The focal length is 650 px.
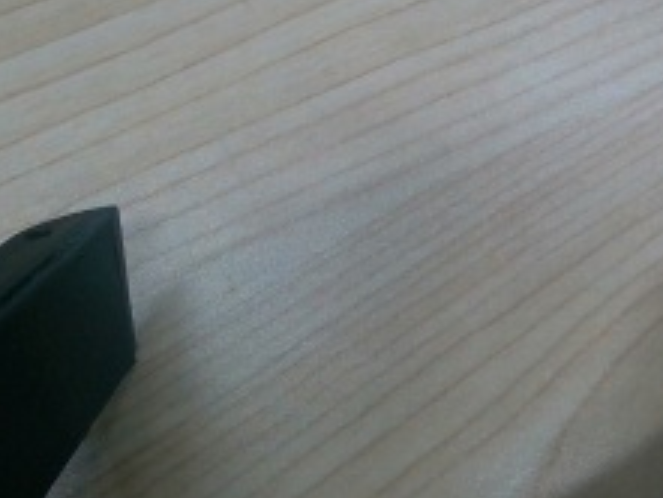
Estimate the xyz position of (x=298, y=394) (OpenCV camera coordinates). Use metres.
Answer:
(-0.005, 0.022, 0.100)

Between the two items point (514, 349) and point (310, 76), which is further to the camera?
point (310, 76)

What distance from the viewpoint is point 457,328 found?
3.99 inches

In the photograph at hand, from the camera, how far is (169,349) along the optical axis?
104 mm

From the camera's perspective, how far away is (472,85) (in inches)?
4.62

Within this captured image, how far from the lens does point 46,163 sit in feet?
0.386

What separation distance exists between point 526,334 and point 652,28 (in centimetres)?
6.7

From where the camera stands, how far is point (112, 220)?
0.085 metres

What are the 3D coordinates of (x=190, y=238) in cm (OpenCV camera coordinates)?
(-2.3, -0.2, 11.0)

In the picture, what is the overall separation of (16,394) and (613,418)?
0.257 ft

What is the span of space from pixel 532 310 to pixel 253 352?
1.73 inches

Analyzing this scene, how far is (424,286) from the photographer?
104 millimetres

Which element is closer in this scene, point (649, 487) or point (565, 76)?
point (649, 487)

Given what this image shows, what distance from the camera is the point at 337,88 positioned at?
0.119 m

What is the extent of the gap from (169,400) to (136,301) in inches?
0.67

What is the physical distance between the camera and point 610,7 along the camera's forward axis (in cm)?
12.2

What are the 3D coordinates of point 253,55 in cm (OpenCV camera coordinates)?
(-1.5, -3.7, 12.3)

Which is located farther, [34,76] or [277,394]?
[34,76]

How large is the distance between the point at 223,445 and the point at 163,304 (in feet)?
0.079

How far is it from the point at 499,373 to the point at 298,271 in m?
0.035

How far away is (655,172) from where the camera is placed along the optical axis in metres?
0.108
